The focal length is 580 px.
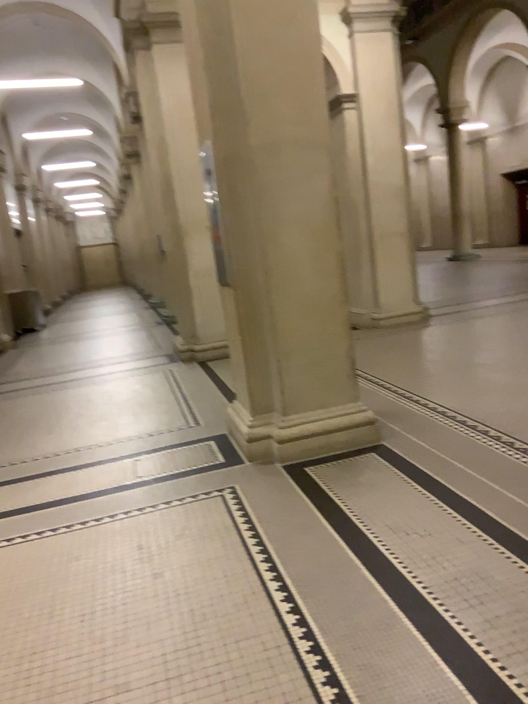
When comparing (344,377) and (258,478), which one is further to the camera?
(344,377)

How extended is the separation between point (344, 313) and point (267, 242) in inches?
27.7

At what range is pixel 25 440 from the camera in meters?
4.97

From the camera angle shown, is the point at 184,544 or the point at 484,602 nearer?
the point at 484,602

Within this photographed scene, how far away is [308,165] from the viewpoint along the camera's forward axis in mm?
3646

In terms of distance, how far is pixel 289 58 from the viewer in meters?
3.51

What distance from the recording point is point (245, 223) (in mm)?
3682

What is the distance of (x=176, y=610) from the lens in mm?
2350

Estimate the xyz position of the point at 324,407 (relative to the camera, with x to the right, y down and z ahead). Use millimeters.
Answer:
(412, 418, 3887)

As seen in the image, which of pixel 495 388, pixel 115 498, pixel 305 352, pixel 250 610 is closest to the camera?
pixel 250 610

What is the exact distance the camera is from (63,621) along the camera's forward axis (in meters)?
2.39

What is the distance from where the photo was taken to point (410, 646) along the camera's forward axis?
1984 millimetres

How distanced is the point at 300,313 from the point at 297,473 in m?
1.01

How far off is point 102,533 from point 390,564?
154 centimetres

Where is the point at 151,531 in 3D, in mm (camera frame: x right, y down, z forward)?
(-587, 982, 3070)

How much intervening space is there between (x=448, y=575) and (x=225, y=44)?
3.16 metres

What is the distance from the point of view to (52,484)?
3.92 metres

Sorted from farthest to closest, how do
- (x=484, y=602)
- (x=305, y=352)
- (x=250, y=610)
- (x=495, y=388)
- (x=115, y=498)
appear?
(x=495, y=388) > (x=305, y=352) > (x=115, y=498) > (x=250, y=610) > (x=484, y=602)

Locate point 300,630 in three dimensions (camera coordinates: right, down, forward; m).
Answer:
(0.14, 1.05, 2.14)

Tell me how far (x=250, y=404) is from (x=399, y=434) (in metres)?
1.03

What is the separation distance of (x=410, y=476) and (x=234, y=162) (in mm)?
2167

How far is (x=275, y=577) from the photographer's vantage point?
2.49 m
